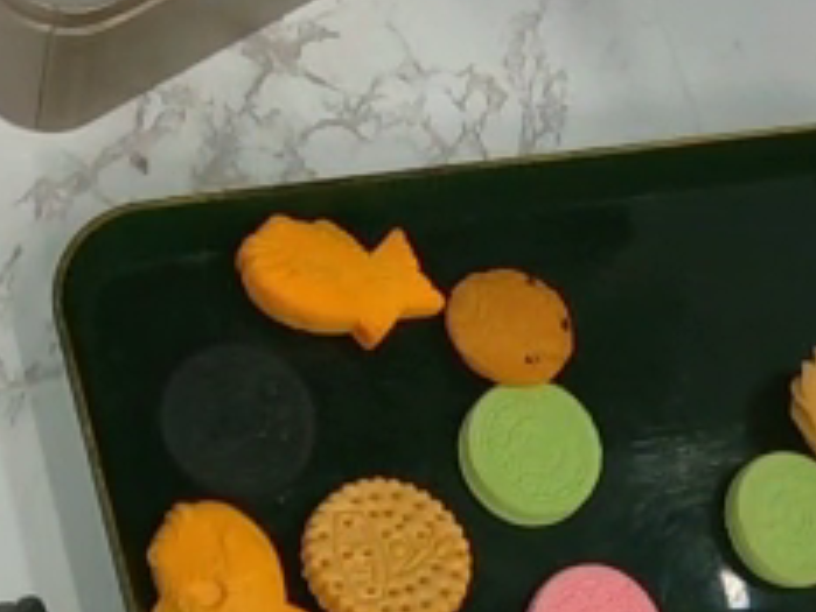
Which side of the round black cookie near (232, 403), left or right in the camera view, faces away from the orange cookie near (506, 316)?
Answer: left
Sweeping the gripper from the image's right edge toward its left edge, which object does it meet first, the orange cookie near (506, 316) or the round black cookie near (232, 403)?
Answer: the orange cookie
After a vertical flip of this frame, where would the black tray near (709, 260) appear: right or left?
Answer: right
